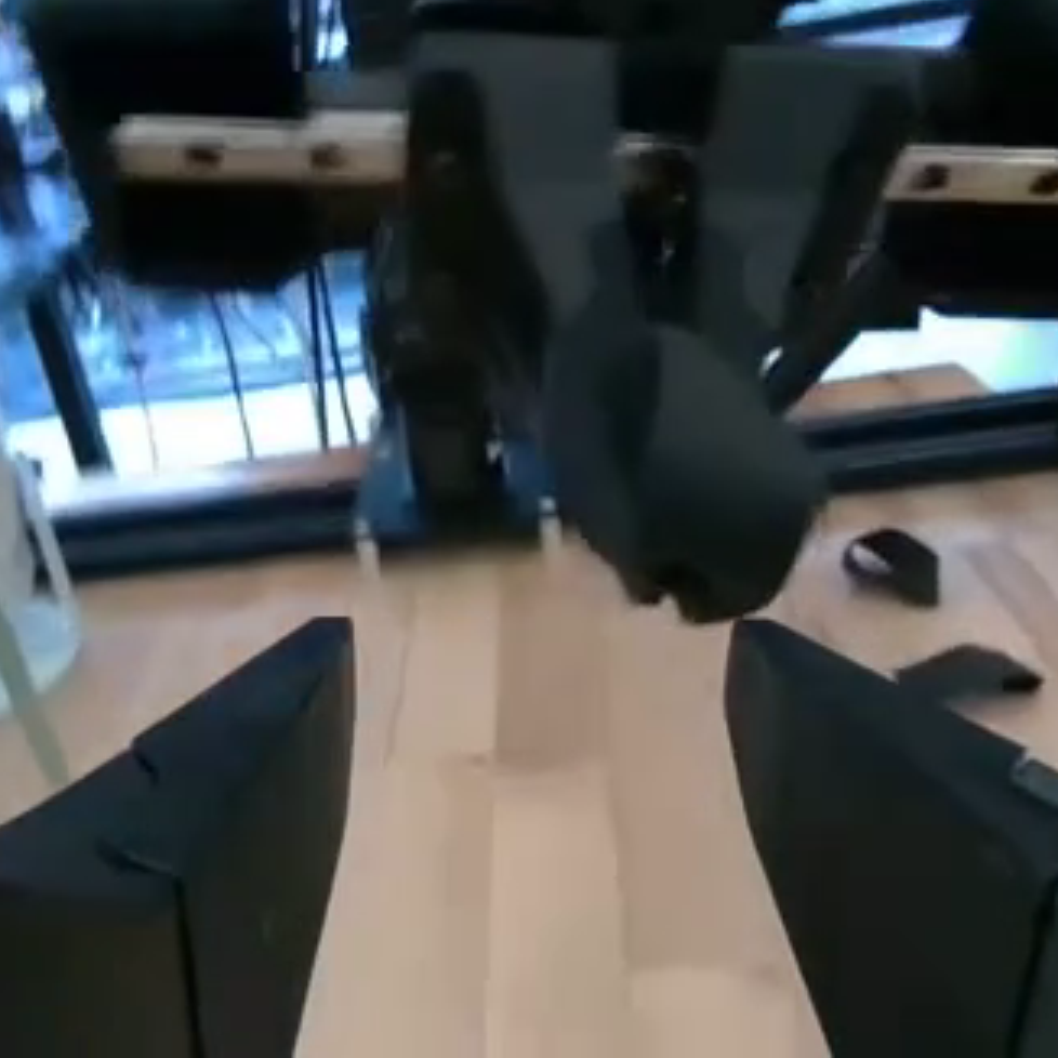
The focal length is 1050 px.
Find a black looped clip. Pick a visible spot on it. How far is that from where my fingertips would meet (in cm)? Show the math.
Where the fingertips would meet: at (538, 668), depth ≈ 11.0 cm
Black looped clip: at (890, 559), depth ≈ 50.9 cm
Ahead = object depth - fingertip depth = 50.9 - 11.0 = 39.9 cm
Right of the fingertips ≈ 20.8 cm
Down from the fingertips ≈ 1.8 cm
Distance = √(ahead² + right² + down²) = √(39.9² + 20.8² + 1.8²) = 45.0 cm
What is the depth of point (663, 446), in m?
0.128
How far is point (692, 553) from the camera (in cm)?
12.5
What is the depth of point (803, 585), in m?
0.526
